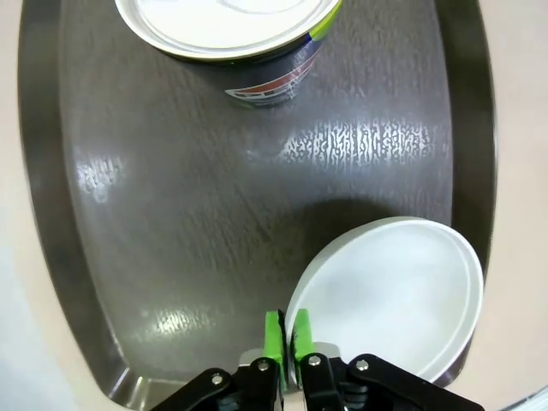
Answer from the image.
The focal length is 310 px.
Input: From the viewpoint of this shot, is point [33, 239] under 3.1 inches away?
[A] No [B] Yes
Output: A
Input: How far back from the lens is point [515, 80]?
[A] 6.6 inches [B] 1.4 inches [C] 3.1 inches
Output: A
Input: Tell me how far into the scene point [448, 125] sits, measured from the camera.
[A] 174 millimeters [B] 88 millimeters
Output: A
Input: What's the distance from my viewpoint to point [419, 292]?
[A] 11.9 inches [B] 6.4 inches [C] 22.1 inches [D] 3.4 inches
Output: B
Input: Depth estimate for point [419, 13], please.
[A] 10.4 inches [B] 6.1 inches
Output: B
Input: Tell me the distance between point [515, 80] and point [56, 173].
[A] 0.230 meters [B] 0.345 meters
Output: B
